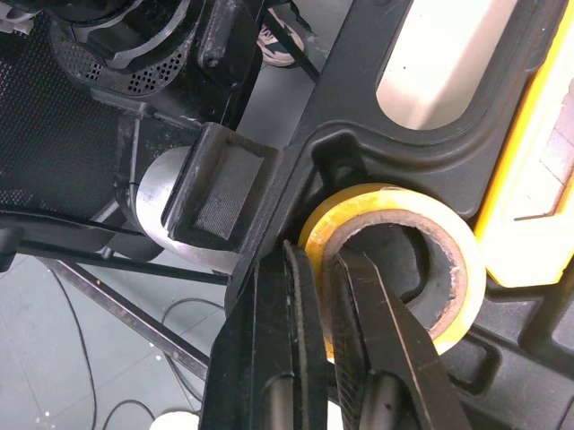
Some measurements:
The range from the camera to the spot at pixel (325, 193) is 10.3 centimeters.
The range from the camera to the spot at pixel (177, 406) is 90.7 centimeters.
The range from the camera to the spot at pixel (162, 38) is 20.3 centimeters.
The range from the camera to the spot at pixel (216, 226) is 9.7 centimeters.
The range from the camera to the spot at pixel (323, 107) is 9.6 centimeters.
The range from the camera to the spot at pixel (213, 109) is 26.0 centimeters.
